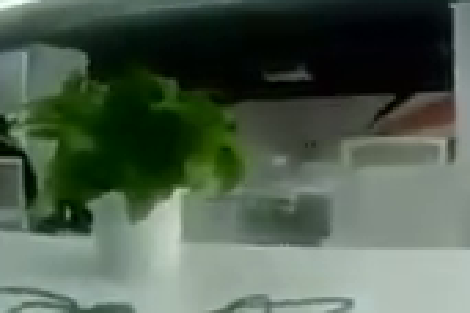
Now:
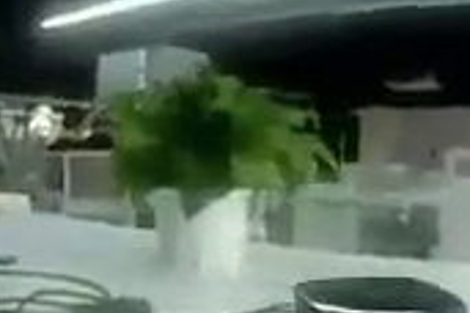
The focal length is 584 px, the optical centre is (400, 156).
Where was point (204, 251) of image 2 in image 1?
[154, 252]
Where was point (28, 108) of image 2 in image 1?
out of view
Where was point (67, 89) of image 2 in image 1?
out of view
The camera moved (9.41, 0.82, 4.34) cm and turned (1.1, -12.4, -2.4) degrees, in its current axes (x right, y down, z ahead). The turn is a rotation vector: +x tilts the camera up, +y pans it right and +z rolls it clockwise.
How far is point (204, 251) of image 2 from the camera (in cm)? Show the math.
Match in image 1: (154, 252)
Lens distortion: too large to triangulate
Depth by eye ≈ 82.2 cm
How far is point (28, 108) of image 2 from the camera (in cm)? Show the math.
Match in image 1: out of view, so can't triangulate
Depth by eye ≈ 445.7 cm
